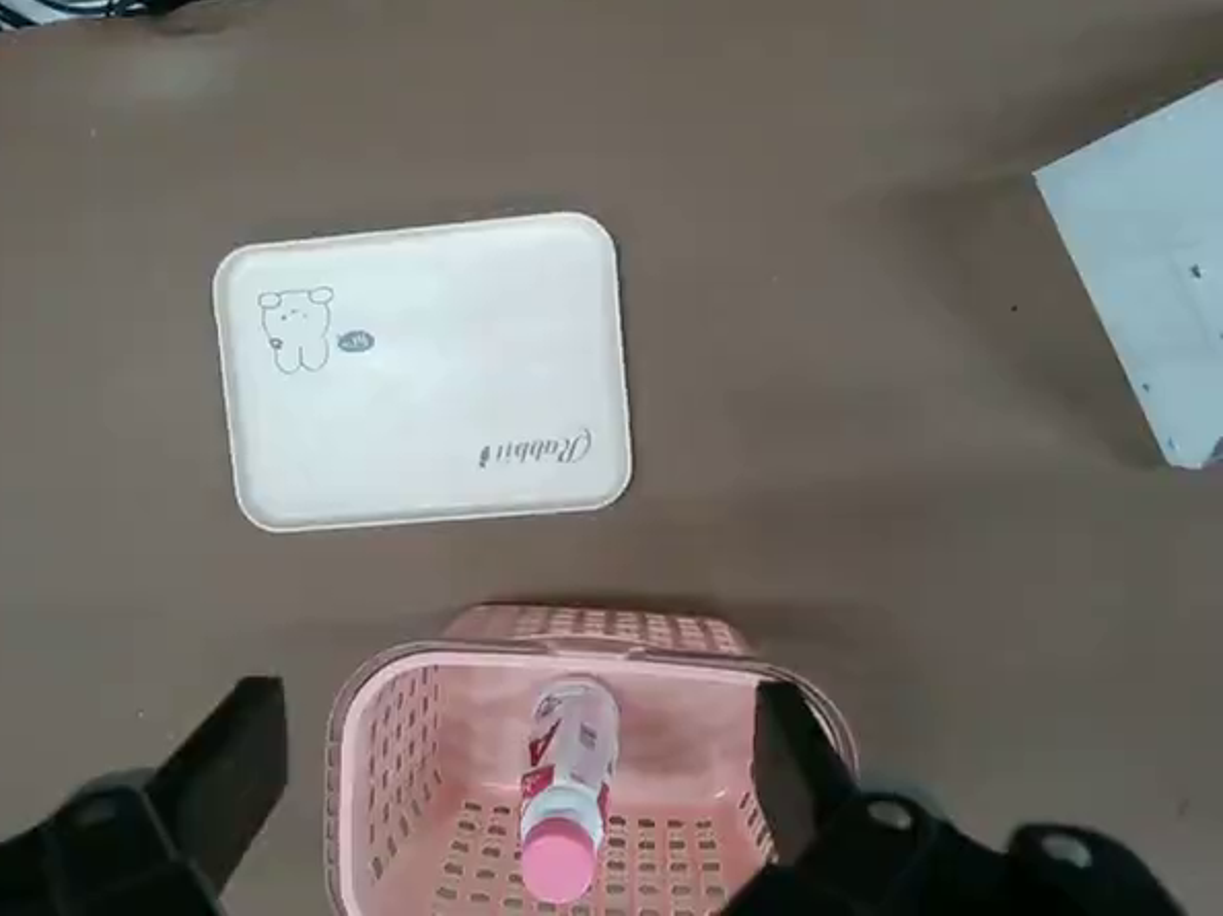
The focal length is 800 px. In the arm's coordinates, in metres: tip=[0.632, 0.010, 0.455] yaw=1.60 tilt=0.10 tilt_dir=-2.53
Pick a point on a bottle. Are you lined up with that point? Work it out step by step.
Bottle: at (575, 719)
Where the gripper would land: (600, 474)
Error right in the image ≈ -0.016 m
Error up in the image ≈ -0.157 m
Image right, in the arm's axes = (cos(yaw), sin(yaw)) = (cos(1.60), sin(1.60)) = (-0.029, 1.000)
Image up, in the arm's axes = (-sin(yaw), cos(yaw)) = (-1.000, -0.029)
Move = error right · image right + error up · image up = -0.016 · (-0.029, 1.000) + (-0.157) · (-1.000, -0.029) = (0.157, -0.011) m
Target = tip + move = (0.632, 0.010) + (0.157, -0.011) = (0.789, -0.001) m
Distance to move = √(0.157² + (-0.011)²) = 0.157 m
Lined up (within 0.02 m)? 0.157 ≥ 0.02, so no
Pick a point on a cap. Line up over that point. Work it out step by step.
Cap: at (556, 844)
Where the gripper would land: (600, 474)
Error right in the image ≈ -0.018 m
Error up in the image ≈ -0.178 m
Image right, in the arm's axes = (cos(yaw), sin(yaw)) = (cos(1.60), sin(1.60)) = (-0.029, 1.000)
Image up, in the arm's axes = (-sin(yaw), cos(yaw)) = (-1.000, -0.029)
Move = error right · image right + error up · image up = -0.018 · (-0.029, 1.000) + (-0.178) · (-1.000, -0.029) = (0.179, -0.013) m
Target = tip + move = (0.632, 0.010) + (0.179, -0.013) = (0.811, -0.003) m
Distance to move = √(0.179² + (-0.013)²) = 0.179 m
Already lined up (within 0.02 m)? 0.179 ≥ 0.02, so no
